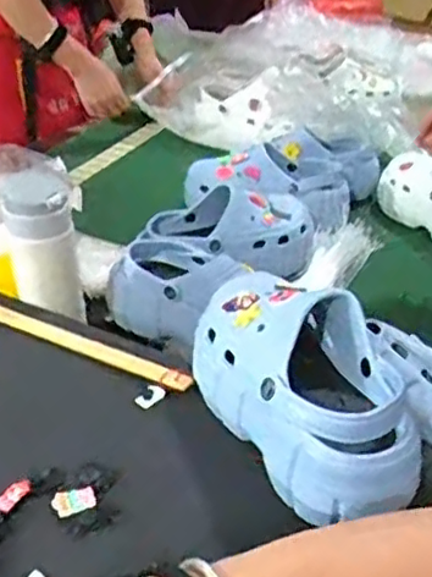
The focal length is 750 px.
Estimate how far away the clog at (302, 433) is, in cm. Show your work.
Edge pixels: (238, 276), (375, 515)
Real size ≈ 21.4 cm
Apparent size = √((375 - 238)² + (515 - 276)²) = 275 px
Distance = focal length · real size / apparent size = 750 · 21.4 / 275 = 58.4 cm
